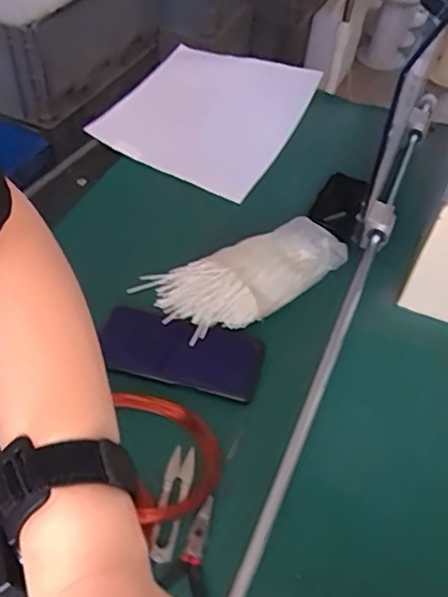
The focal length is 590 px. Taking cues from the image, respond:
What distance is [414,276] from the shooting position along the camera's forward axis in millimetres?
652

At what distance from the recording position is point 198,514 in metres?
0.482

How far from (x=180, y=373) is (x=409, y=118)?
533mm

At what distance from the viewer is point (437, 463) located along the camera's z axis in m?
0.739

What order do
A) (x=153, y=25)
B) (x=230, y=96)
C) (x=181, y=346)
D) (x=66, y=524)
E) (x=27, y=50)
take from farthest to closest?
1. (x=153, y=25)
2. (x=27, y=50)
3. (x=230, y=96)
4. (x=181, y=346)
5. (x=66, y=524)

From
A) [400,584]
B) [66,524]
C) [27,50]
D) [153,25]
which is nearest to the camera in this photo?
[66,524]

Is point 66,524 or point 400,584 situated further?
point 400,584

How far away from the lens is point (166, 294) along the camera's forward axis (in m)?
0.653

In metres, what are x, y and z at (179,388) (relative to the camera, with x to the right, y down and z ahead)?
(-0.043, 0.089, 0.575)

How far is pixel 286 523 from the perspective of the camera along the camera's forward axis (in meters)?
0.802

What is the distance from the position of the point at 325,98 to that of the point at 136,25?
1.097m

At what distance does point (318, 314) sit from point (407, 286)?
123mm

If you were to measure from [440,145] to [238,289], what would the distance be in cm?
45.7

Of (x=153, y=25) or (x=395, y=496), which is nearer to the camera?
(x=395, y=496)

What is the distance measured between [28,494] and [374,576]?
0.640m

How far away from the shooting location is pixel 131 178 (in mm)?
791

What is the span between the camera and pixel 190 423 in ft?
1.749

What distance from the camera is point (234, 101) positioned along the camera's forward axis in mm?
1049

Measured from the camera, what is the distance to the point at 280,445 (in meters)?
0.798

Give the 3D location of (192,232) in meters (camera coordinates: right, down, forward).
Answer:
(-0.041, -0.084, 0.762)

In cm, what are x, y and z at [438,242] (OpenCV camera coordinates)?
(21.8, -5.6, 60.7)

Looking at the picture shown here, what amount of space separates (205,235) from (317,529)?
42.2 centimetres

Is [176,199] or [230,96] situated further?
[230,96]
